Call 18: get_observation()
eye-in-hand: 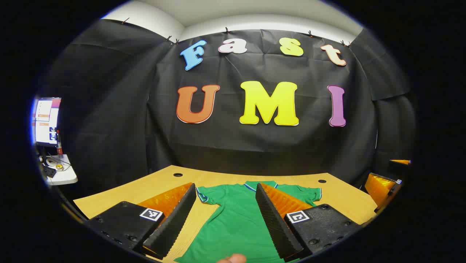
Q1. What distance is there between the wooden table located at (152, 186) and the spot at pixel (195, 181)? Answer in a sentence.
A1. The distance of the wooden table located at (152, 186) from the spot at pixel (195, 181) is about 21.9 centimetres.

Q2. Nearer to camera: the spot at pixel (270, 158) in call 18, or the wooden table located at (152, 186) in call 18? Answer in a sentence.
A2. Comparing the spot at pixel (270, 158) in call 18 and the wooden table located at (152, 186) in call 18, the smaller distance from the camera belongs to the wooden table located at (152, 186) in call 18.

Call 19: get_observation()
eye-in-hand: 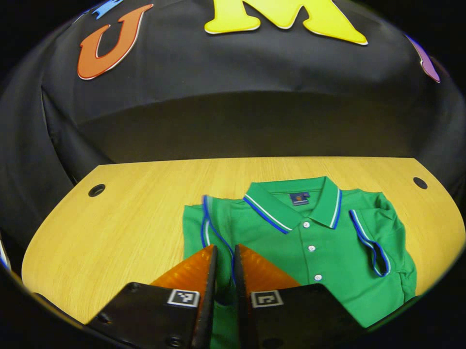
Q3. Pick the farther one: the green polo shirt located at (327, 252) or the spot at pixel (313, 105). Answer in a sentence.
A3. In this photo, of the green polo shirt located at (327, 252) and the spot at pixel (313, 105), the more distant one is the spot at pixel (313, 105).

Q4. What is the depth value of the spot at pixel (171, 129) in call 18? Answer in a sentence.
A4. The spot at pixel (171, 129) in call 18 lies at roughly 70.2 centimetres from the camera.

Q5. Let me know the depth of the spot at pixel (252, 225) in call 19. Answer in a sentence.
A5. The spot at pixel (252, 225) in call 19 lies at roughly 20.5 centimetres from the camera.

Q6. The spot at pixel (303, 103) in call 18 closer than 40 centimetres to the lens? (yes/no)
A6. no

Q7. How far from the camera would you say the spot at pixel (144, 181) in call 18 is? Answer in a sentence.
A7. The distance from the camera to the spot at pixel (144, 181) in call 18 comes out to 40.4 centimetres.

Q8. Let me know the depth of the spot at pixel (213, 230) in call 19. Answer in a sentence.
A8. The depth of the spot at pixel (213, 230) in call 19 is 18.8 centimetres.

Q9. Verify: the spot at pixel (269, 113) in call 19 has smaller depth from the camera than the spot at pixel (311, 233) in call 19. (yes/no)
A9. no

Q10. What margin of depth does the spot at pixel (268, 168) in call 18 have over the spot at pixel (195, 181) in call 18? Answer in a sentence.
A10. Measured from the camera, the spot at pixel (268, 168) in call 18 sits behind the spot at pixel (195, 181) in call 18 by 10.4 centimetres.

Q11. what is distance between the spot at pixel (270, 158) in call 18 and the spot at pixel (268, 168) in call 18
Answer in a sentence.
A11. The real-world distance between the spot at pixel (270, 158) in call 18 and the spot at pixel (268, 168) in call 18 is approximately 6.7 centimetres.

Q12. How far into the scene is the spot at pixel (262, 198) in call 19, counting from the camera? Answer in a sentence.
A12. Along the camera's viewing axis, the spot at pixel (262, 198) in call 19 is 23.8 centimetres out.

